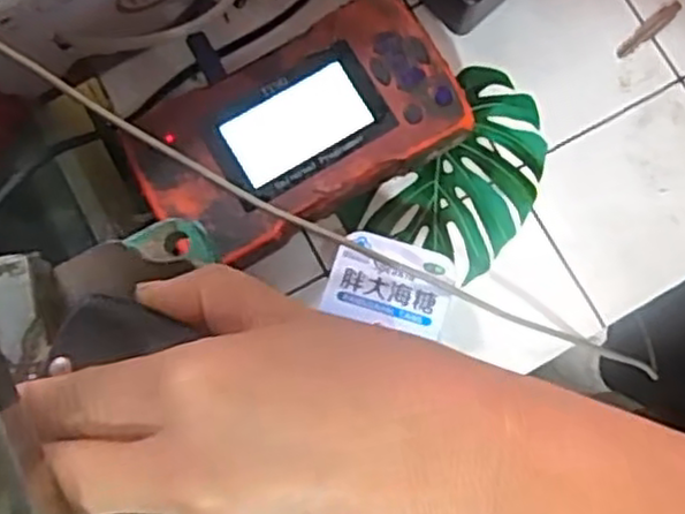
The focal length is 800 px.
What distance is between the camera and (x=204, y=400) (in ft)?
0.609

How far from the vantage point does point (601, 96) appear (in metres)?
0.453

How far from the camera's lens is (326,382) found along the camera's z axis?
0.639 ft

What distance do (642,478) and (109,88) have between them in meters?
0.376

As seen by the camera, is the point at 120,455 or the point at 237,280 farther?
the point at 237,280

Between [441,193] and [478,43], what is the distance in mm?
95

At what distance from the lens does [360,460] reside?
7.44 inches

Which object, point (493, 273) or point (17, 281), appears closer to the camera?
point (17, 281)

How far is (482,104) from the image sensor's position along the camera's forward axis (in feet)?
1.502

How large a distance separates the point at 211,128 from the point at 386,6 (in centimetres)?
11.7

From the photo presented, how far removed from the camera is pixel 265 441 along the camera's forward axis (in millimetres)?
186

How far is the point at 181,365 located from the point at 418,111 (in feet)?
0.871

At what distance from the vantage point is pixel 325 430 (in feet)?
0.620

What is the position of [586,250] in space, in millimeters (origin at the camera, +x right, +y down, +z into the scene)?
(137, -3, 438)

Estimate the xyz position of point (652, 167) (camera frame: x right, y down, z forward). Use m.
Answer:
(0.178, -0.051, 0.441)

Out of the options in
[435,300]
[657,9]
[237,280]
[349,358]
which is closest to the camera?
[349,358]

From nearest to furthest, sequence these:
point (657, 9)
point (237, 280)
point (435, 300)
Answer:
1. point (237, 280)
2. point (435, 300)
3. point (657, 9)

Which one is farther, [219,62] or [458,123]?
[219,62]

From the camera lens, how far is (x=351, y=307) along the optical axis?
0.420 meters

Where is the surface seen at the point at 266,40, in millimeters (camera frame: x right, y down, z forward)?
(-44, -127, 473)

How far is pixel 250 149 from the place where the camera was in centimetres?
55.2

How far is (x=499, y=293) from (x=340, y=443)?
0.878ft

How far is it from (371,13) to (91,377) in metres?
0.286
